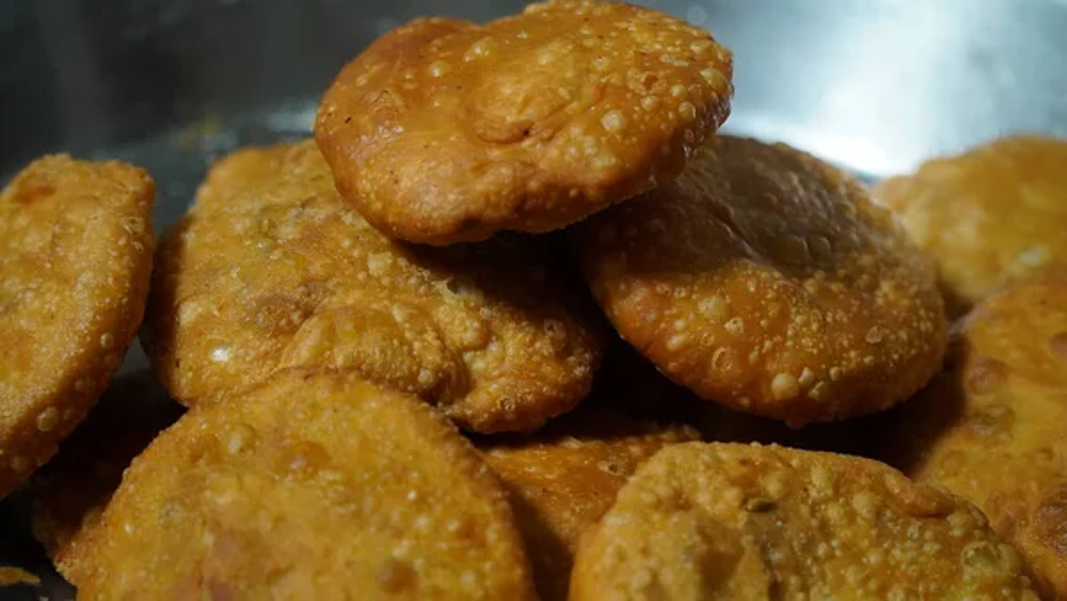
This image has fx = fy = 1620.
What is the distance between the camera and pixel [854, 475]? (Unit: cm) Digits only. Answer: 26.9
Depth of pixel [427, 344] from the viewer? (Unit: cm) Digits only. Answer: 27.9
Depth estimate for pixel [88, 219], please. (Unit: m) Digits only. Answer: 0.288
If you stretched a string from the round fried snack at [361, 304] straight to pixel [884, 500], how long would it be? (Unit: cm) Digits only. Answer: 9.5
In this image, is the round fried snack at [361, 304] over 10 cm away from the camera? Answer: Yep
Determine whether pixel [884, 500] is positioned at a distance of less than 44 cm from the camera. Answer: Yep
